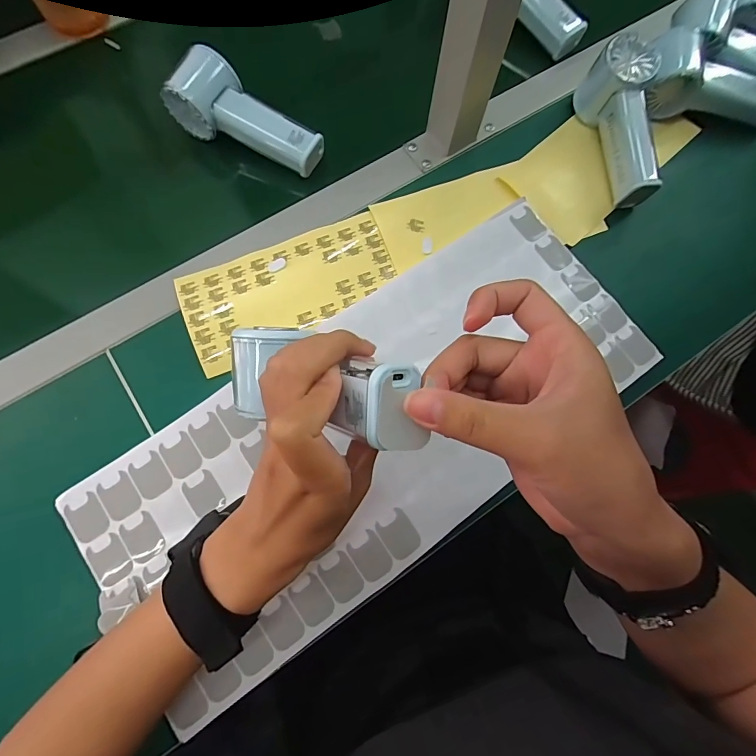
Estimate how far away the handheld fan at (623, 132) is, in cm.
39.1
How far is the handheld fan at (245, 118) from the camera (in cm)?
38.6
